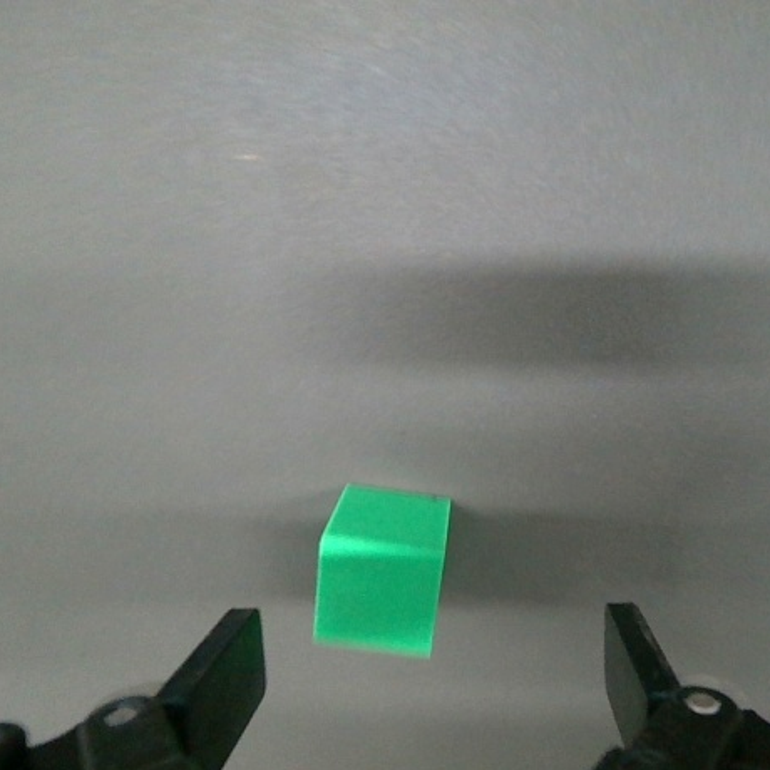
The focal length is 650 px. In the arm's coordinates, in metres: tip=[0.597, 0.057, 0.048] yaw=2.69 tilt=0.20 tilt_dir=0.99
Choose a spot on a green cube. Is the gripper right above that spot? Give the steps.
Green cube: at (382, 569)
Going straight down, the gripper lands at: (441, 613)
Gap right in the image ≈ -0.016 m
Gap up in the image ≈ 0.015 m
Image right, in the arm's axes = (cos(yaw), sin(yaw)) = (cos(2.69), sin(2.69)) = (-0.900, 0.436)
Image up, in the arm's axes = (-sin(yaw), cos(yaw)) = (-0.436, -0.900)
Move = gap right × image right + gap up × image up = -0.016 × (-0.900, 0.436) + 0.015 × (-0.436, -0.900) = (0.008, -0.020) m
Goal = tip + move = (0.597, 0.057) + (0.008, -0.020) = (0.605, 0.037) m
Length of the move = √(0.008² + (-0.020)²) = 0.022 m
Lined up (within 0.02 m)? 0.022 ≥ 0.02, so no
